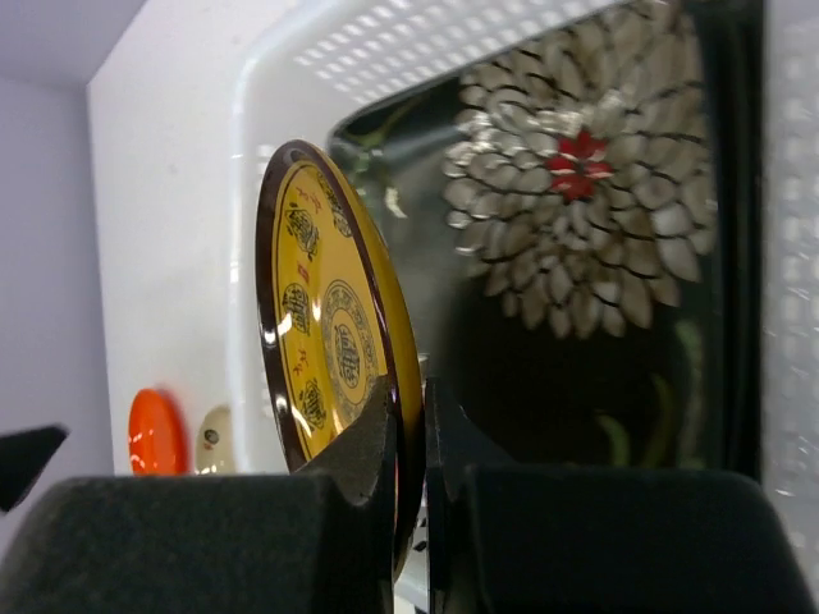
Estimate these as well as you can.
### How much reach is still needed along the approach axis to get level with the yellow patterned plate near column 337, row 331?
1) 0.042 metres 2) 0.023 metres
1

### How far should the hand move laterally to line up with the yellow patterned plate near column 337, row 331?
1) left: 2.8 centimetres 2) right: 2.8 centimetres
1

